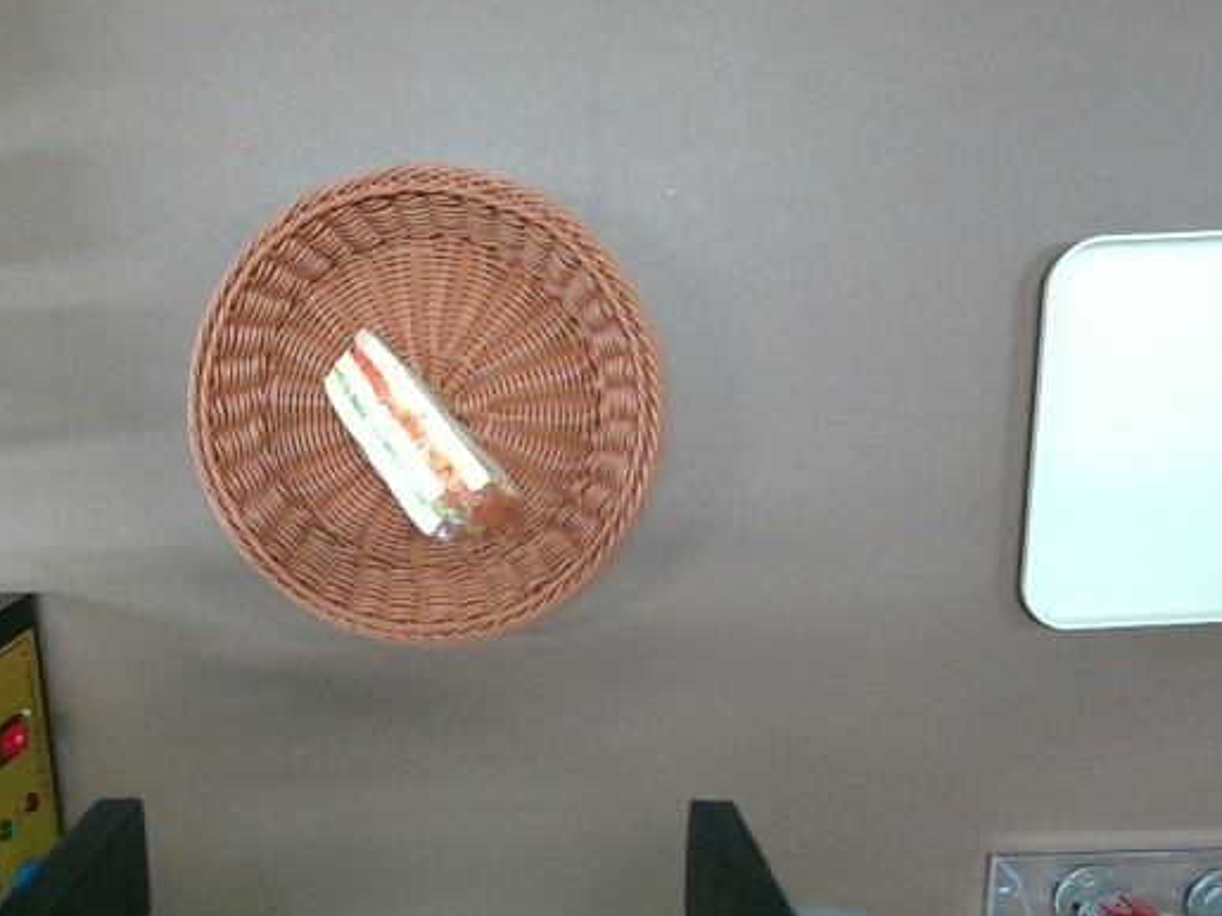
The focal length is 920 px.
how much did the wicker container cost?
Can't tell from the photo.
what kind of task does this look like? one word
Pick-and-place
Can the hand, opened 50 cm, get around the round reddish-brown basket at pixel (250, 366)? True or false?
True.
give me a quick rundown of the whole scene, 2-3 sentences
A wrapped sandwich lies in a round reddish-brown wicker basket on a plain grey-brown surface. A pale rectangular tray is partly in view on the right, with part of a clear container at the bottom right. A yellow and black item with colored buttons or knobs shows at the left edge, and two dark gripper fingers reach in from the bottom.
